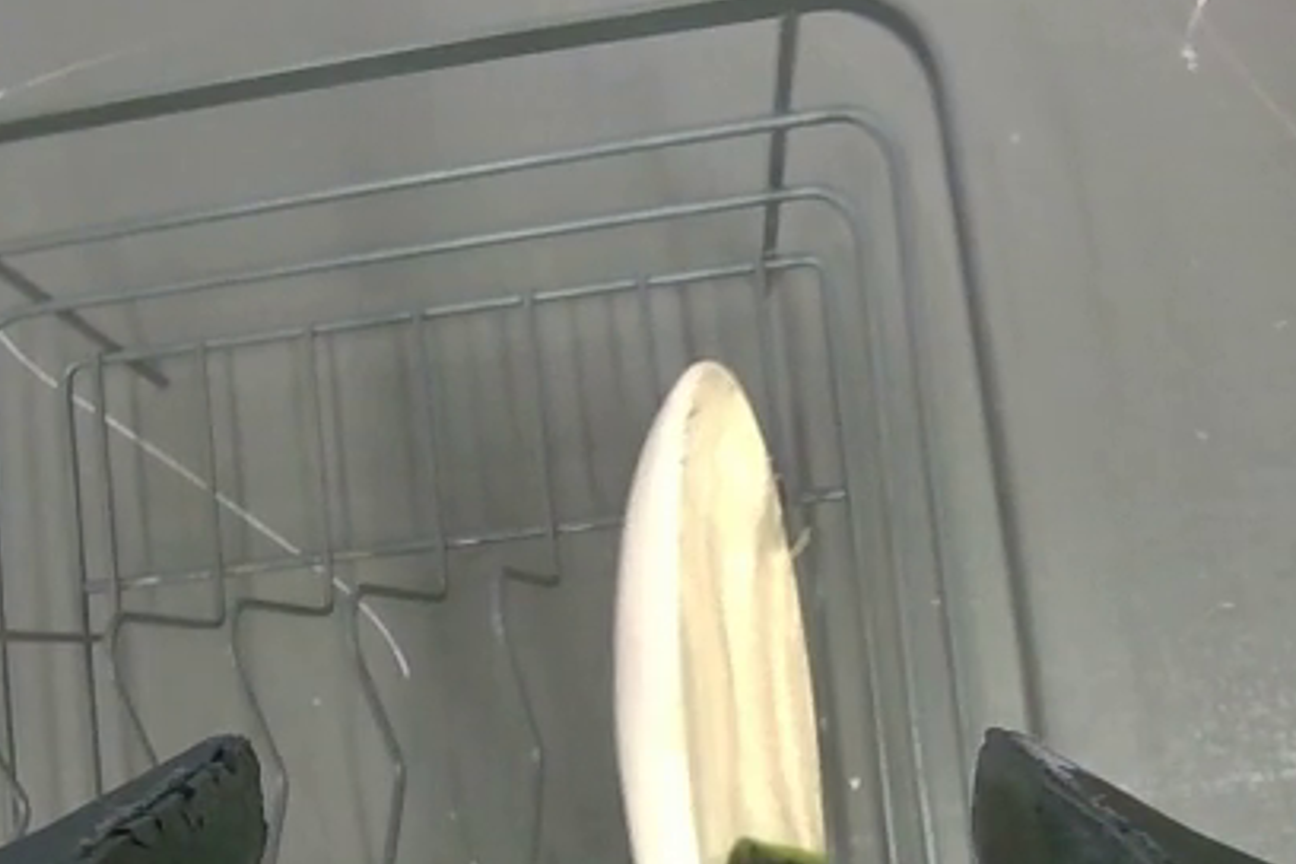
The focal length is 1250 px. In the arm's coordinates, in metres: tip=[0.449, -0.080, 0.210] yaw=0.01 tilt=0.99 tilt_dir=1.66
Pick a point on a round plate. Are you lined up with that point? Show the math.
Round plate: pixel (690, 792)
Going straight down, the gripper lands at: (647, 762)
Offset right in the picture ~ 0.006 m
Offset up in the picture ~ -0.005 m
Picture right, in the arm's axes = (cos(yaw), sin(yaw)) = (cos(0.01), sin(0.01)) = (1.000, 0.010)
Picture up, in the arm's axes = (-sin(yaw), cos(yaw)) = (-0.010, 1.000)
Move = offset right * picture right + offset up * picture up = 0.006 * (1.000, 0.010) + (-0.005) * (-0.010, 1.000) = (0.006, -0.005) m
Target = tip + move = (0.449, -0.080) + (0.006, -0.005) = (0.455, -0.085) m
Length of the move = sqrt(0.006**2 + (-0.005)**2) = 0.008 m
Lined up (within 0.02 m)? 0.008 < 0.02, so yes
